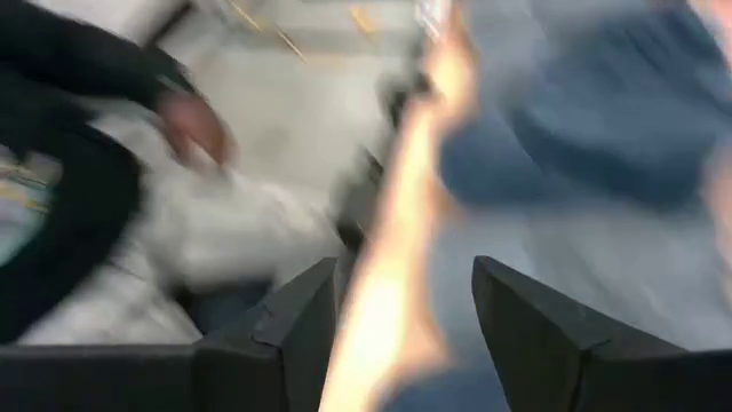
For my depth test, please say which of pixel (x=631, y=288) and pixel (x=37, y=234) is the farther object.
pixel (x=37, y=234)
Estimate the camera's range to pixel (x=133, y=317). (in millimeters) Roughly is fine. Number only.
465
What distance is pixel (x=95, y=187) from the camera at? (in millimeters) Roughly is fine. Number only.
466
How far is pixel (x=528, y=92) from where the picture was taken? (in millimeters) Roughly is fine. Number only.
271
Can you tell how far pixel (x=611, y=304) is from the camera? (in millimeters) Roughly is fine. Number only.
213
